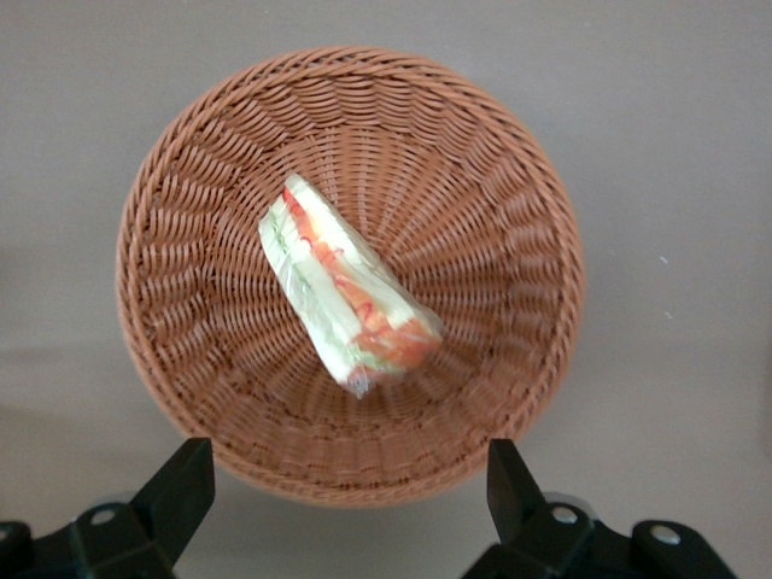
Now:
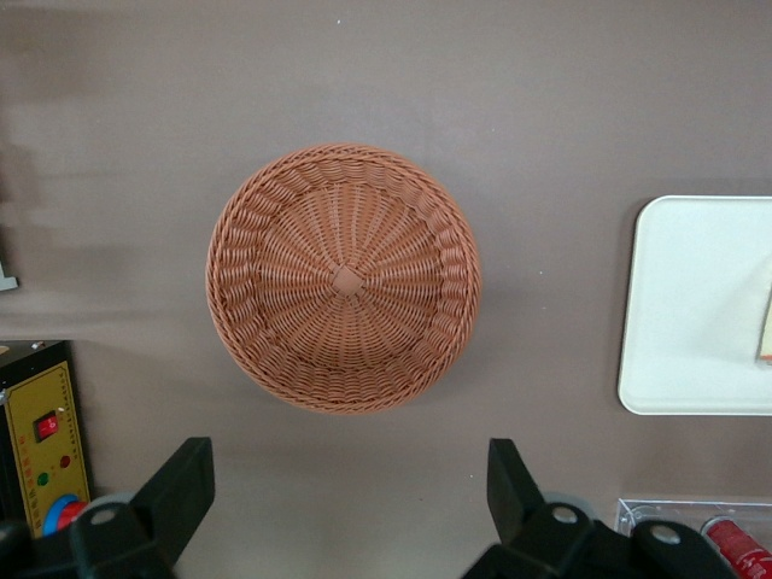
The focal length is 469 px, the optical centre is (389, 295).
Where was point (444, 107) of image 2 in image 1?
out of view
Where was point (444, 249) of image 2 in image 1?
[513, 227]
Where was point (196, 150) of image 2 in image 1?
[96, 85]
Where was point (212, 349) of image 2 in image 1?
[152, 401]
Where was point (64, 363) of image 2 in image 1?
out of view
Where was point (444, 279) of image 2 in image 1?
[513, 277]
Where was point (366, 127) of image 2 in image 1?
[373, 30]
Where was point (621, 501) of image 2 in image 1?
out of view
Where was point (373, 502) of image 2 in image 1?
out of view
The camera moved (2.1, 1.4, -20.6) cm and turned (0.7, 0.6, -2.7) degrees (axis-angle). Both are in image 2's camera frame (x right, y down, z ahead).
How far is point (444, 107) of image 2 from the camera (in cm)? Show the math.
In image 1: out of view, so can't triangulate
Depth ≈ 51.4 cm
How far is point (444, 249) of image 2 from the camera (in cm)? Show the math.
In image 1: (513, 227)
Lens distortion: small
With the camera's turn undone = (513, 227) rotated by (-0.7, -0.6, 2.7) degrees = (510, 239)
Parallax in x = 510 - 444 = 66 px
Pixels from centre = 510 - 389 = 121 px
Depth = (focal length · move right - pixels from centre · move ahead) / parallax = (469 · 2.1 - 121 · (-20.6)) / 66 = (984.9 - (-2492.6)) / 66 = 3477.5 / 66 = 52.7 cm
